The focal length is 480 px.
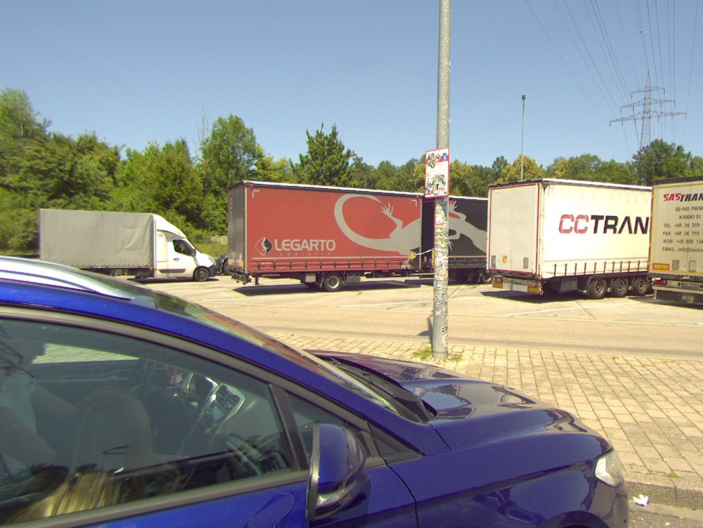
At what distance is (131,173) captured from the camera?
44869 mm

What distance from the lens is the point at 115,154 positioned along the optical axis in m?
46.7

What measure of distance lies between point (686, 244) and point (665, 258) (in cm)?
82

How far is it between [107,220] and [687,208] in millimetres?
22637

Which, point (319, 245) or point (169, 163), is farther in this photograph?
point (169, 163)

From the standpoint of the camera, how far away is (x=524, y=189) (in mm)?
15870

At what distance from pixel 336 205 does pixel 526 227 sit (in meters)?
7.32

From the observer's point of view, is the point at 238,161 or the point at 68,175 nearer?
the point at 68,175

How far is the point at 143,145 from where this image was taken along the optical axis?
45.0m

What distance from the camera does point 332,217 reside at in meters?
19.1

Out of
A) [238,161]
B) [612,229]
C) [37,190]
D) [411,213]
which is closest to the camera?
[612,229]

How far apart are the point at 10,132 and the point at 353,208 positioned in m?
37.2

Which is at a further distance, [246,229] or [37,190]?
[37,190]

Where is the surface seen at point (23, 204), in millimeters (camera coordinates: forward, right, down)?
(36413, -23845, -4138)

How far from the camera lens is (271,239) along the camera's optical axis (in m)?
18.0

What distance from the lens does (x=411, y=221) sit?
2089 centimetres

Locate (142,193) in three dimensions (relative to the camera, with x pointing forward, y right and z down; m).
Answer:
(39.34, -16.62, -5.42)

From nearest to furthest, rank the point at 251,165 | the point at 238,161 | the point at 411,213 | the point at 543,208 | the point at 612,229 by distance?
1. the point at 543,208
2. the point at 612,229
3. the point at 411,213
4. the point at 238,161
5. the point at 251,165

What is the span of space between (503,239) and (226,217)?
35.7ft

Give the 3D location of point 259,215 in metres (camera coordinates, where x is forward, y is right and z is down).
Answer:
(17.76, -3.34, -1.71)

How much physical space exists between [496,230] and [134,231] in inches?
629

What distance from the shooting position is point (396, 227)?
67.2 feet

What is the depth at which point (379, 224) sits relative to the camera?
66.0 ft
